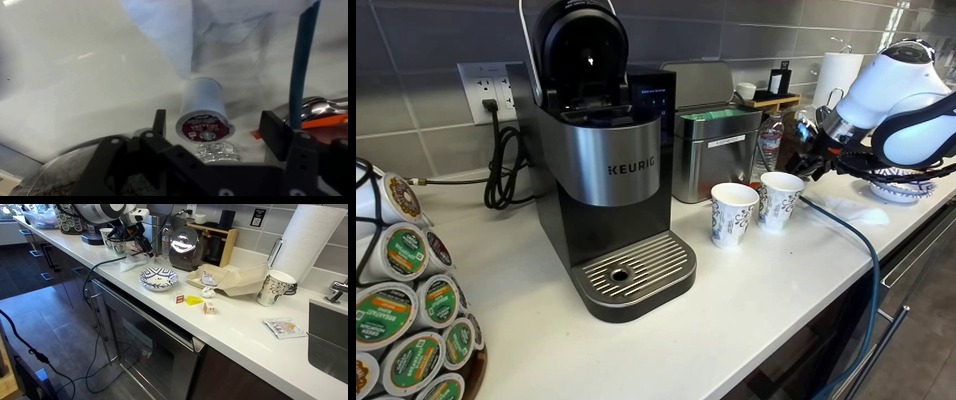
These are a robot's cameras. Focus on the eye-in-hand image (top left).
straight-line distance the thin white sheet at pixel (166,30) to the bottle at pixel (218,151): 0.196 m.
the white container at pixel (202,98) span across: 0.043 m.
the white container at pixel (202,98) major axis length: 0.062 m.
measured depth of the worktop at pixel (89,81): 0.195 m.
